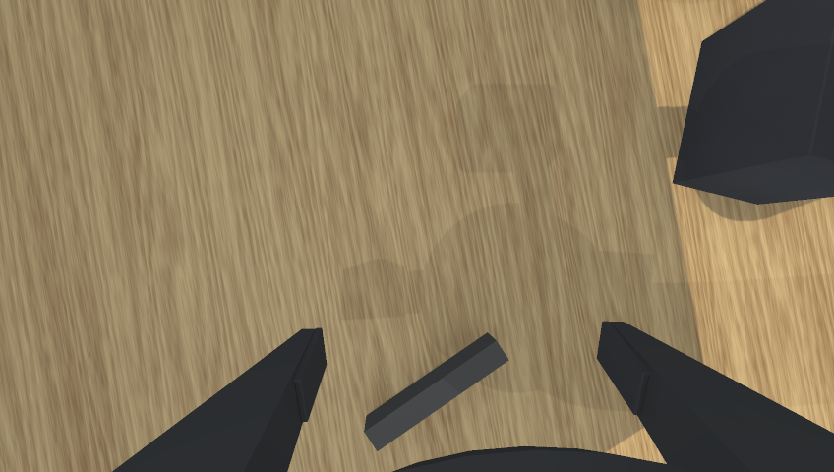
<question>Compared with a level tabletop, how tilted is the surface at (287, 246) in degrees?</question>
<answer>about 0°</answer>
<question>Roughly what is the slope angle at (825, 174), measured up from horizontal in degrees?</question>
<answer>about 90°</answer>
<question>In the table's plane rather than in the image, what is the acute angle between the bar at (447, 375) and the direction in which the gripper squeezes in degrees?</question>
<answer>about 32°</answer>
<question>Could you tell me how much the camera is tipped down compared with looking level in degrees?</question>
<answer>about 86°</answer>
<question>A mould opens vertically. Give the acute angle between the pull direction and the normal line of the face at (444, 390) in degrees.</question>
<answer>about 0°</answer>
